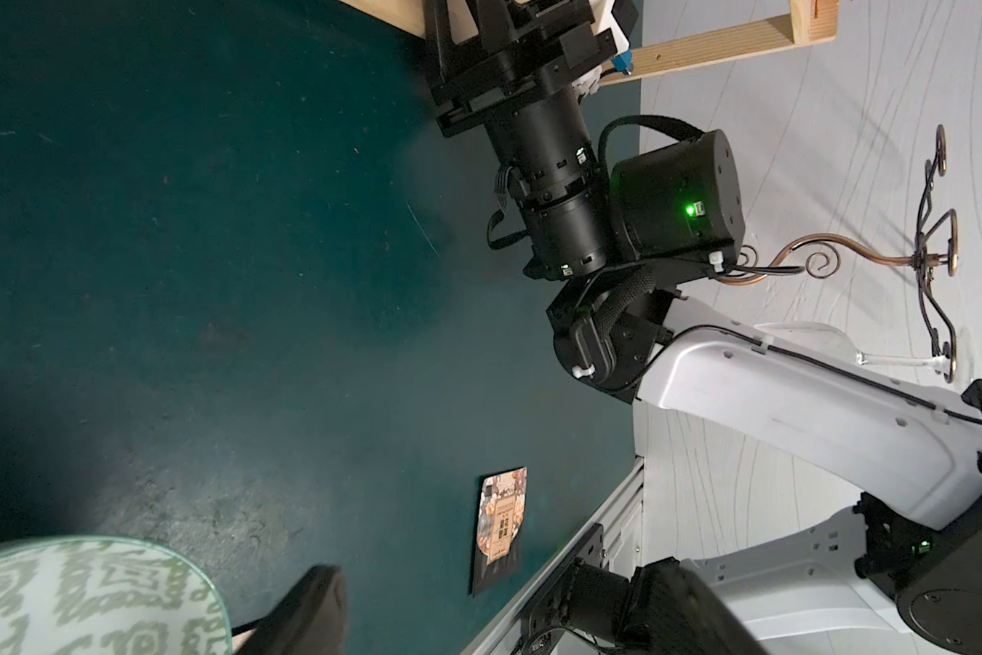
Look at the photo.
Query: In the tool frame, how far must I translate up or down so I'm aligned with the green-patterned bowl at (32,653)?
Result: 3.1 inches down
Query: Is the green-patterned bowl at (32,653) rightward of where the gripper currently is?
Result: no
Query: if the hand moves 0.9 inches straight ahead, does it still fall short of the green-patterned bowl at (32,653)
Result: yes
